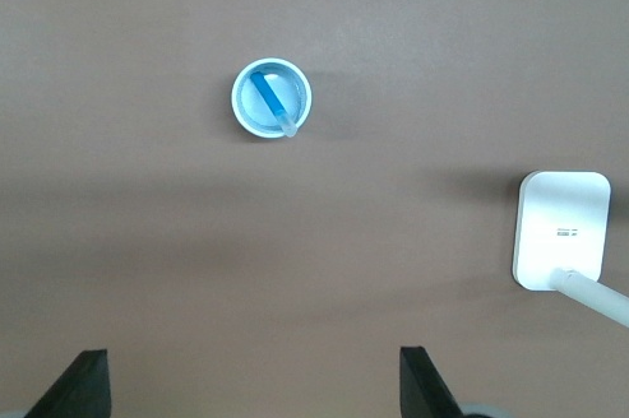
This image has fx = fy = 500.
Q1. Along the approach vector, what's the offset from the TCP to the blue marker?
(A) 41.1 cm
(B) 22.6 cm
A1. A

Q2. how far left-right is the blue marker relative to the hand
A2. Right 1.6 cm.

Q3. Does pointing the jaws straight at the blue marker require an upward or a downward shift in the gripper camera image?
(A) up
(B) down
A3. A

